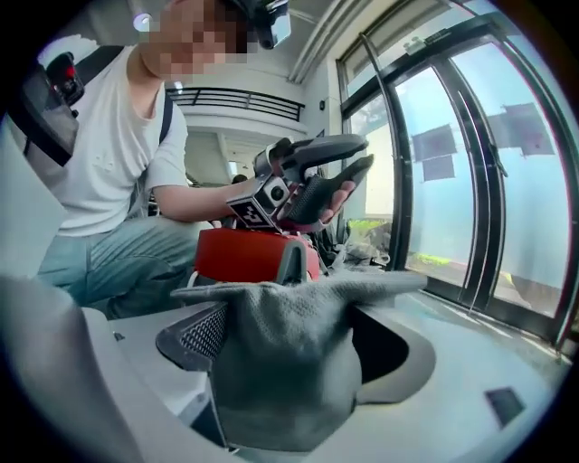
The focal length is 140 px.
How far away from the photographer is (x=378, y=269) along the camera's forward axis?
3.798ft

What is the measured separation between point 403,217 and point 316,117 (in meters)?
2.32

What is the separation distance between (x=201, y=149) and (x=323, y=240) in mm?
3874

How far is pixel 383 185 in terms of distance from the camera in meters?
1.32

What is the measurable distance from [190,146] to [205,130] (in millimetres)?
1061

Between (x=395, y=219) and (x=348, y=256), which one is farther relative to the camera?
(x=348, y=256)

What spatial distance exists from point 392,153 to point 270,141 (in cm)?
248.6

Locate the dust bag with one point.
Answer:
(281, 363)

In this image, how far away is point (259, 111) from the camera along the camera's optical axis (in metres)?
2.25

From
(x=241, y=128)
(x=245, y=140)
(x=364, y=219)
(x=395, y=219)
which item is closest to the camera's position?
(x=395, y=219)

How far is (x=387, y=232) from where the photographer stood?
128.6 centimetres

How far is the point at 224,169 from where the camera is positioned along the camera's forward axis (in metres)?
4.04

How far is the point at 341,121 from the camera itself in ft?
5.87

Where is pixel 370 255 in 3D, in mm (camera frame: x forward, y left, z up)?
(1345, -884, -229)

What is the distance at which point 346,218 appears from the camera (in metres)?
1.87

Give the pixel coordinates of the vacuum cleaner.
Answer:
(243, 257)

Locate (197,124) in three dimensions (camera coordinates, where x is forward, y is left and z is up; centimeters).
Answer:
(195.6, 177.4, 215.4)

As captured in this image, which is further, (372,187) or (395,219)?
(372,187)

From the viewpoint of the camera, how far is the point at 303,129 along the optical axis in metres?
2.47
